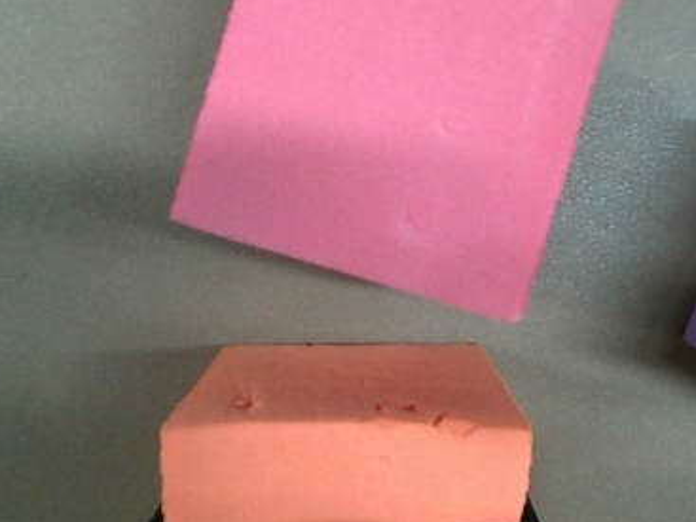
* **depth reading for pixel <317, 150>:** 116 mm.
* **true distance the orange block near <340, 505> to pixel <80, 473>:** 85 mm.
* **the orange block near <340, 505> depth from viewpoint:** 124 mm.
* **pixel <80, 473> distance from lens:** 181 mm.
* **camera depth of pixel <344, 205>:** 117 mm.
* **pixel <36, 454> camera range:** 181 mm.
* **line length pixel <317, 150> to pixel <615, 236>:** 93 mm.
